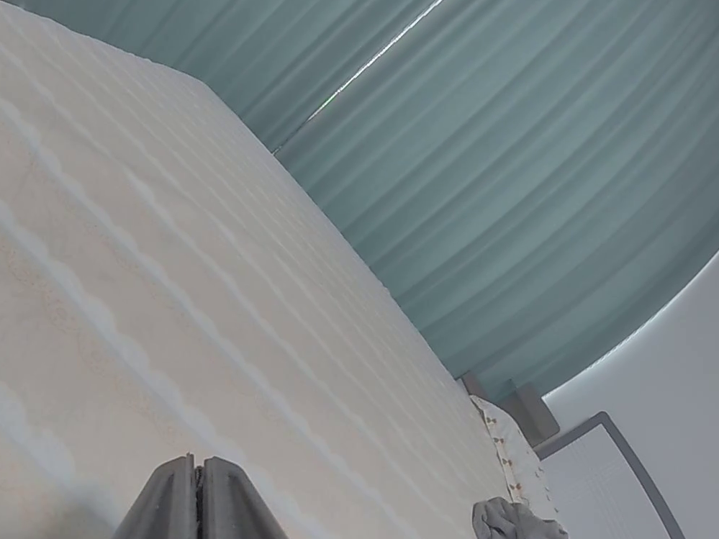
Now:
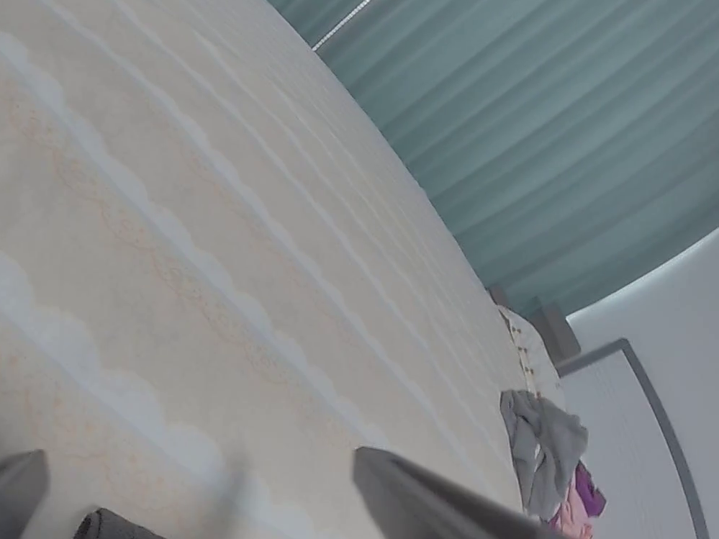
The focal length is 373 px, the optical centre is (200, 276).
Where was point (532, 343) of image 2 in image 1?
[509, 432]
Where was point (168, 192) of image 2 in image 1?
[49, 409]
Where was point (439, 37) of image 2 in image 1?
[398, 135]
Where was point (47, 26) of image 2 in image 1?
out of view
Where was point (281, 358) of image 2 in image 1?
out of view
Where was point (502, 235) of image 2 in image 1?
[472, 323]
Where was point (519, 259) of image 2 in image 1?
[490, 345]
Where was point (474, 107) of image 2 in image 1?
[436, 201]
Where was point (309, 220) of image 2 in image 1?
[234, 391]
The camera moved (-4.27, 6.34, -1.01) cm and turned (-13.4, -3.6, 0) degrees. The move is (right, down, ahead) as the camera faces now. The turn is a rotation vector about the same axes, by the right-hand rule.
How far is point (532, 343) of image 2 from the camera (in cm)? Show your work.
Match in image 1: (509, 432)
Lens distortion: too large to triangulate
Estimated depth: about 103.4 cm
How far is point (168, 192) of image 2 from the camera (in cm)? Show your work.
Match in image 1: (49, 409)
Lens distortion: too large to triangulate
Estimated depth: about 18.1 cm
